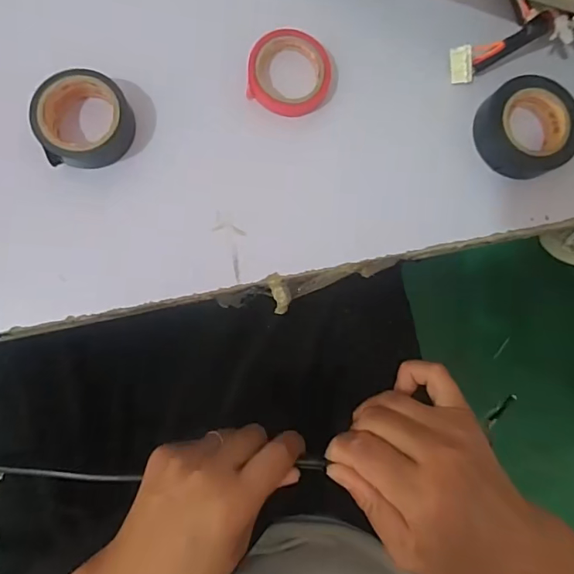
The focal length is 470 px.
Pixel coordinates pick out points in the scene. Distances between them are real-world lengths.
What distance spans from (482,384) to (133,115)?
1.03 m

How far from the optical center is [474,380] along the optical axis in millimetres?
1061

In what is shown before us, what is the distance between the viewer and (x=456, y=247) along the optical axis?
0.866 ft

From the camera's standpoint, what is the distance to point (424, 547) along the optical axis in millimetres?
250

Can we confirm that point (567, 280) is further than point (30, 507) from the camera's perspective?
Yes

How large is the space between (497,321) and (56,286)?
93.8 centimetres

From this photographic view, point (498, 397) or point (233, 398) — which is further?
point (498, 397)

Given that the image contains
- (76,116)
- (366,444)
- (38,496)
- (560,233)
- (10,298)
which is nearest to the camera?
(76,116)

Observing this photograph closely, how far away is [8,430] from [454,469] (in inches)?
15.16

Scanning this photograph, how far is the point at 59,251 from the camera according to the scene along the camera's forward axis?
0.38 m

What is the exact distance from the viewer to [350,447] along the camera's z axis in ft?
0.88

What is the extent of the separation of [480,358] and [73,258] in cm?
92.6

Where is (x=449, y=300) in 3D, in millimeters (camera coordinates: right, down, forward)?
(363, 27, 1041)

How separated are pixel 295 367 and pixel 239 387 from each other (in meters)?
0.05

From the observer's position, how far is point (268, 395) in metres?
0.43

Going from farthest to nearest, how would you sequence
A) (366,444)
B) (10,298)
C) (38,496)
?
(38,496), (10,298), (366,444)

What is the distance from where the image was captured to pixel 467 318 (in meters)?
1.05

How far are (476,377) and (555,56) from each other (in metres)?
0.91

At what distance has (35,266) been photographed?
14.35 inches

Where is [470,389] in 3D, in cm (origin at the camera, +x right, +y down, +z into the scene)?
(41.2, 22.5, 106.6)

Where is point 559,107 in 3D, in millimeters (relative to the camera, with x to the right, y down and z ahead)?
(145, -96, 237)

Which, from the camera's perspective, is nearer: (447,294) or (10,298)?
(10,298)

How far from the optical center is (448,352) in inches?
41.34
